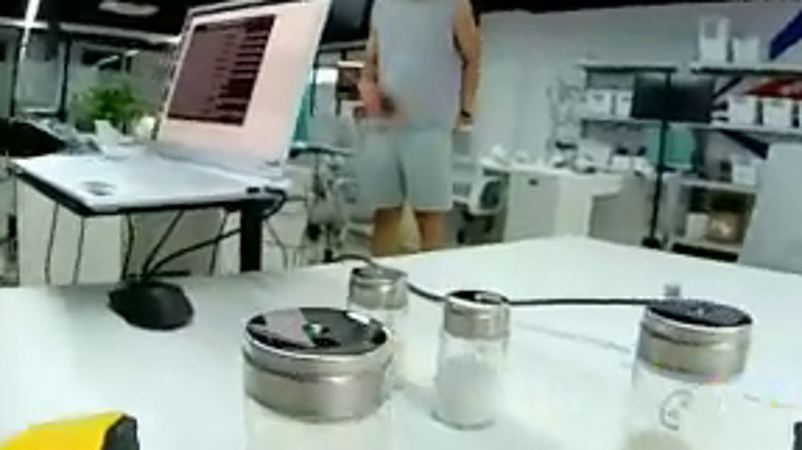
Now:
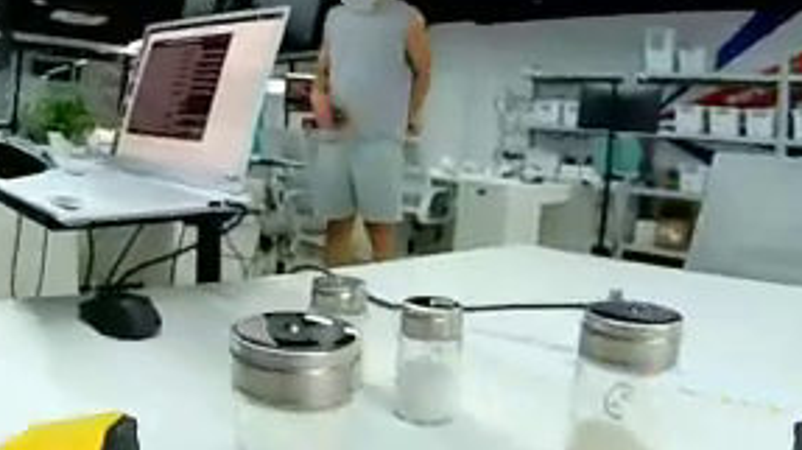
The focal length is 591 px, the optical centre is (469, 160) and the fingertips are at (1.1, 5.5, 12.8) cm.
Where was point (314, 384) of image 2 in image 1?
[336, 393]
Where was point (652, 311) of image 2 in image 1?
[720, 313]
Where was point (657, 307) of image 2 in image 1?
[724, 308]
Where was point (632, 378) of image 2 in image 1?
[694, 386]
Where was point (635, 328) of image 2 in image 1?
[702, 331]
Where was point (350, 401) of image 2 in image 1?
[379, 407]
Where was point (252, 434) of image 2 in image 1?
[266, 445]
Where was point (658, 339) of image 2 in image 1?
[725, 344]
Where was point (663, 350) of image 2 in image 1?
[730, 356]
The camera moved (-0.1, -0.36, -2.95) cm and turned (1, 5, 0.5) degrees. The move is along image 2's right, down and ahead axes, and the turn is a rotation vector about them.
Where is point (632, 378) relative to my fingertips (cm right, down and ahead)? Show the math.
In image 1: (694, 386)
Lens distortion: too large to triangulate
Estimated depth ~ 27.3 cm
Right of the camera ~ 8.2 cm
Down from the camera ~ 11.0 cm
Offset = (right, down, depth) - fingertips = (8.2, 11.0, 27.3) - (1.1, 5.5, 12.8) = (7.1, 5.5, 14.5) cm
Would closing now pinch that exact spot? no
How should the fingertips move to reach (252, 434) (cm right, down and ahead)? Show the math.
In image 1: (266, 445)
Lens distortion: too large to triangulate
Estimated depth ~ 20.5 cm
Right of the camera ~ -8.6 cm
Down from the camera ~ 10.9 cm
Offset = (right, down, depth) - fingertips = (-8.6, 10.9, 20.5) - (1.1, 5.5, 12.8) = (-9.7, 5.4, 7.7) cm
Would closing now pinch that exact spot? no
